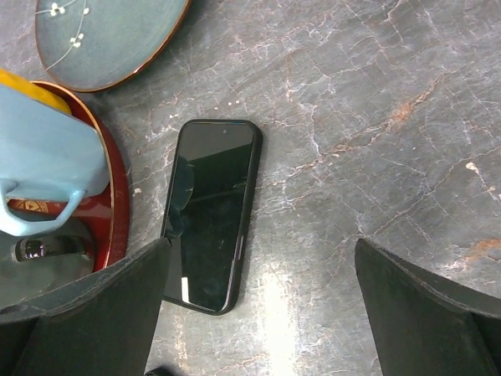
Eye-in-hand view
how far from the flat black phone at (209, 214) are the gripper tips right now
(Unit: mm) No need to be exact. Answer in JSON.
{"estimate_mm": 116}
